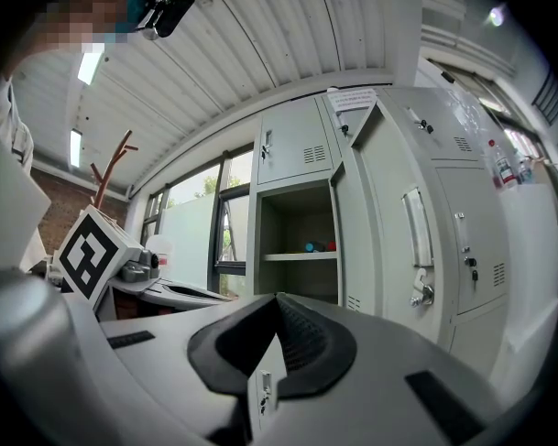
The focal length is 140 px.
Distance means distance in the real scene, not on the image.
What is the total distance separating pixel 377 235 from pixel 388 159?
0.391 feet

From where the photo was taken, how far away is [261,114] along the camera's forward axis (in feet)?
1.93

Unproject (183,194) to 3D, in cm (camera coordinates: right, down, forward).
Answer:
(-160.8, -48.8, 204.5)

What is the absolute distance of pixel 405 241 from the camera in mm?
142

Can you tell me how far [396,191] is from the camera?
0.519 feet

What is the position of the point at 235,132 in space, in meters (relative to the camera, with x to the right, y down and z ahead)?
(-0.509, -1.086, 1.447)

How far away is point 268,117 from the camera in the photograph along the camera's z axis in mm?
561

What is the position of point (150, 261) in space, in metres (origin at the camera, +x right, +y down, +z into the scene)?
(-0.151, 0.045, 0.125)

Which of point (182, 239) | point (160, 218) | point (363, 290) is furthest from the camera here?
point (160, 218)

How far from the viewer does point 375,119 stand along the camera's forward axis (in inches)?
6.65

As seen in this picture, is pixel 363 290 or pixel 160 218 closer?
pixel 363 290

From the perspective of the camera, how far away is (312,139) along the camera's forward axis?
1.440 feet

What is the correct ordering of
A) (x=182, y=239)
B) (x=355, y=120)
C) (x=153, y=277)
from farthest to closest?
(x=182, y=239), (x=355, y=120), (x=153, y=277)

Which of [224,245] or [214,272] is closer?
[214,272]

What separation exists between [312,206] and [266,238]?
0.879ft

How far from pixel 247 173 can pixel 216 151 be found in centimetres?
66.2

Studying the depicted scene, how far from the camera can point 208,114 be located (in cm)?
141.8

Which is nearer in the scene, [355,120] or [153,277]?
[153,277]

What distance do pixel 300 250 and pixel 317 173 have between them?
45.8 centimetres

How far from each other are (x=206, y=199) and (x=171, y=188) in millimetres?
1356

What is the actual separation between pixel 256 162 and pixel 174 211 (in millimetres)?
2249

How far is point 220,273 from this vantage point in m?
1.32

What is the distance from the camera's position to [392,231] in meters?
0.17
